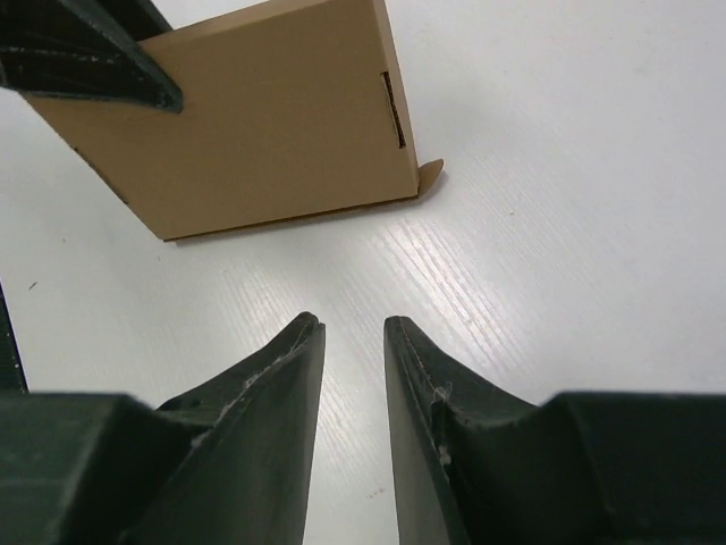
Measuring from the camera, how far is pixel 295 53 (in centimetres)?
22.1

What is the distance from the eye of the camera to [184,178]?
0.289m

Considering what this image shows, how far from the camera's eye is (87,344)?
0.348 metres

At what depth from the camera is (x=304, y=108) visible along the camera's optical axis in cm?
24.5

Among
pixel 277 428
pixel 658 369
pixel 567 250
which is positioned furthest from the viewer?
pixel 567 250

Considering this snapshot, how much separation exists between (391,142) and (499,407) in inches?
8.28

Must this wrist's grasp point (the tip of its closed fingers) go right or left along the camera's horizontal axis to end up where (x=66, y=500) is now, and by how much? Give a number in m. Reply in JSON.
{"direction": "left", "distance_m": 0.017}

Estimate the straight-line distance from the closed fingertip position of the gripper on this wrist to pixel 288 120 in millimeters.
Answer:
149

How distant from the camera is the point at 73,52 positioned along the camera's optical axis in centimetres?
21.4

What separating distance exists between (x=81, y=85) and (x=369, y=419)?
0.246 meters

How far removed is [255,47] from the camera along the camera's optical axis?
0.719 ft

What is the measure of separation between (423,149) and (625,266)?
0.499 ft

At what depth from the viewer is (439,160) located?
309 mm

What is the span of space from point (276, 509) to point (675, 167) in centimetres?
30.8

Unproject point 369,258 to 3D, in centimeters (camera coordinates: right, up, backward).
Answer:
(0.6, 0.7, -30.8)

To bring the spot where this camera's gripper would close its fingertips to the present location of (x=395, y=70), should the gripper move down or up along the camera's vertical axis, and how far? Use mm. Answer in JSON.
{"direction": "up", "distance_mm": 127}

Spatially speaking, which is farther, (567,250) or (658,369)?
(567,250)

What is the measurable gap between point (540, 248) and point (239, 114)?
0.652 feet

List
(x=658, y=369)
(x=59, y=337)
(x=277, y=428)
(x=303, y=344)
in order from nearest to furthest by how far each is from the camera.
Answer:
(x=277, y=428) < (x=303, y=344) < (x=658, y=369) < (x=59, y=337)

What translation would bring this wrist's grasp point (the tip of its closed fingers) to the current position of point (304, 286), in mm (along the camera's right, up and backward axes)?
(-37, 6, -165)

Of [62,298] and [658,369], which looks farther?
[62,298]

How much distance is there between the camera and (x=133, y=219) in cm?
37.1

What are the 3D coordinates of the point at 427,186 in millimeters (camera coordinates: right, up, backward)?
(46, 57, -308)

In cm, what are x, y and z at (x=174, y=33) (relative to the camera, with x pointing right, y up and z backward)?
(-9.5, 12.0, -22.5)

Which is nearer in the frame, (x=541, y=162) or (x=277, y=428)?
(x=277, y=428)

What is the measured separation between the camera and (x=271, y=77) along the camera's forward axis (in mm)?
232

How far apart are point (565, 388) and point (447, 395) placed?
0.682ft
